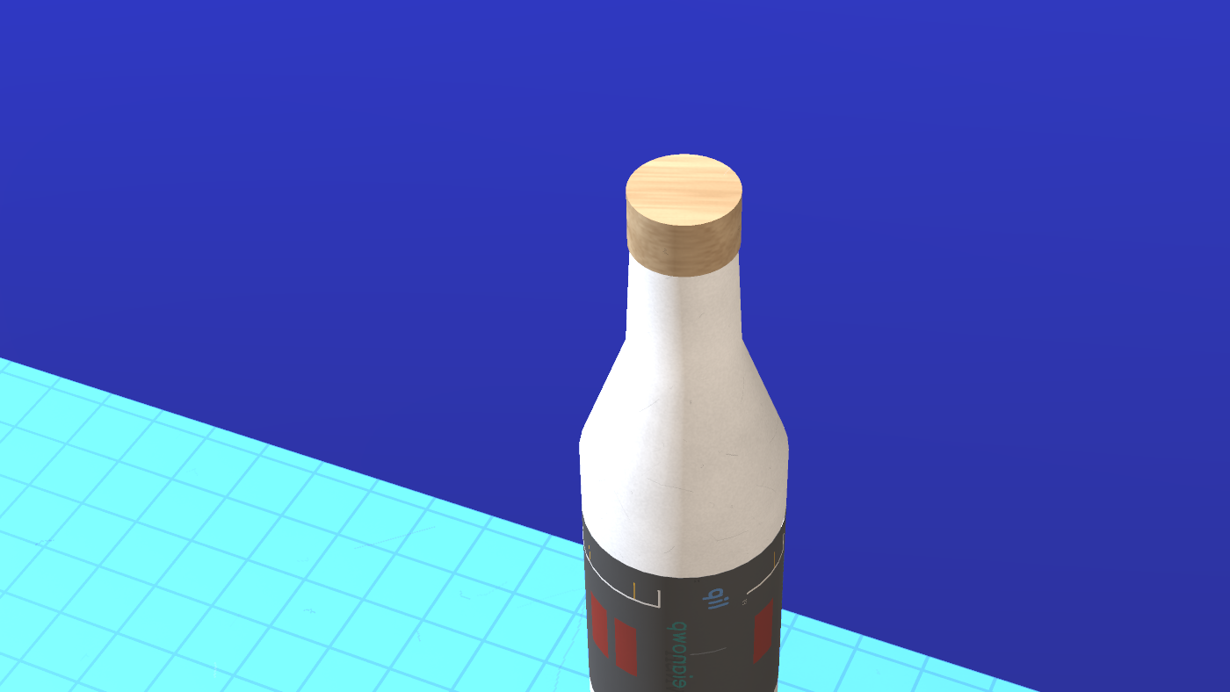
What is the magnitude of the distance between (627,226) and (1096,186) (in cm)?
50.6

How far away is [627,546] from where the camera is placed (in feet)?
2.011

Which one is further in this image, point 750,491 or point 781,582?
point 781,582

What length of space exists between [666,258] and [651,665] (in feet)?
0.478

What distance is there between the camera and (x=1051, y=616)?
3.979ft

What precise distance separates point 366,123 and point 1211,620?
531 mm

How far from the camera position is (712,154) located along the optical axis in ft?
3.619

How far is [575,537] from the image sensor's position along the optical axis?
134.8cm

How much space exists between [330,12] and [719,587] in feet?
2.019

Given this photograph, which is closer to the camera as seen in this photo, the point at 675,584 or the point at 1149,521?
the point at 675,584

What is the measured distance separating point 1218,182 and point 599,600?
46.8 cm

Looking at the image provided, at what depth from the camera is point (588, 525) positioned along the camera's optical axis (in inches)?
24.73

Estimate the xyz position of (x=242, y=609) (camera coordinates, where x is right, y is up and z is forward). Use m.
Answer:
(-0.131, -0.093, 0.762)

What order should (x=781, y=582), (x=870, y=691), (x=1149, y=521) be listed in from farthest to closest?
(x=1149, y=521)
(x=870, y=691)
(x=781, y=582)

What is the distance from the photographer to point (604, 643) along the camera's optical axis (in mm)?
653

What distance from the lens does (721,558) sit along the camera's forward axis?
612mm

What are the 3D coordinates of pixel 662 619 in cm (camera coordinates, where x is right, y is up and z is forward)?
(1.4, -7.9, 62.7)

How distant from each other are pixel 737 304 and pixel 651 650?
0.391ft

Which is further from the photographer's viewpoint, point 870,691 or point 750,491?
point 870,691

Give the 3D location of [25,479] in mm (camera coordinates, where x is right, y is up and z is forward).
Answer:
(-221, -50, 812)

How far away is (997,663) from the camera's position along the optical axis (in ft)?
4.122

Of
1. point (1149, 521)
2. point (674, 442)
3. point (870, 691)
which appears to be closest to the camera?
point (674, 442)

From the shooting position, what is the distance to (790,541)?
1.265 meters
